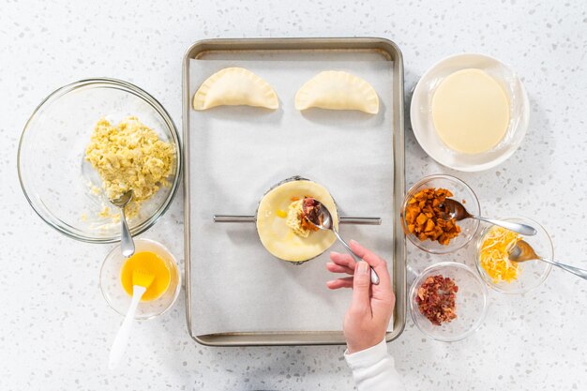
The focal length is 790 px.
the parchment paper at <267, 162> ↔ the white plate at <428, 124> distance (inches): 9.7
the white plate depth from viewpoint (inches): 46.6
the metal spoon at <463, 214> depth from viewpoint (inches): 45.6
